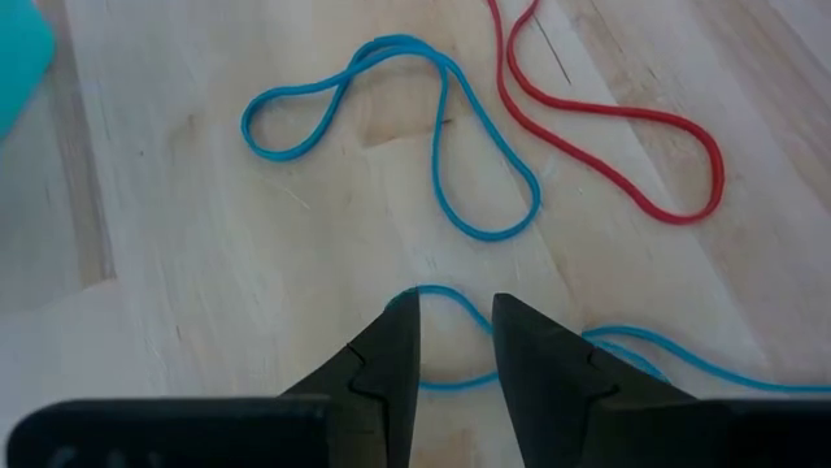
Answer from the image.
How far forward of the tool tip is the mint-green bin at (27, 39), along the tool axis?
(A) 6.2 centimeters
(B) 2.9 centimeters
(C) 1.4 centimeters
A
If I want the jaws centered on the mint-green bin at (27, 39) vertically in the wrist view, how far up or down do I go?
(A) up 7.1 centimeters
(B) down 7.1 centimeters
A
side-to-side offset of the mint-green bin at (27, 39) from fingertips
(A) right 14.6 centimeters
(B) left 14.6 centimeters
B
